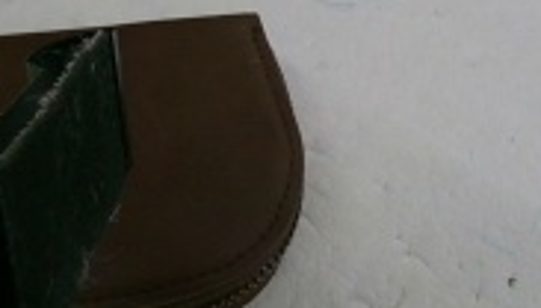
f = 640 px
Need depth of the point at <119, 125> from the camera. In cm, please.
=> 11.1
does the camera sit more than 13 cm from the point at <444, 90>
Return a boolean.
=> True
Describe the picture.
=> A brown, leather-like item with a rounded corner and what looks like a zipper along its edge lies on a white, slightly wrinkled surface, with a dark green gripper part at the left.
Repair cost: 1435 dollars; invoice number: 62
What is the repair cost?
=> 1435 dollars
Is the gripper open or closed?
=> Can't tell from this view
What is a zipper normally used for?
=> It is used to open and close things like bags, cases and clothing.
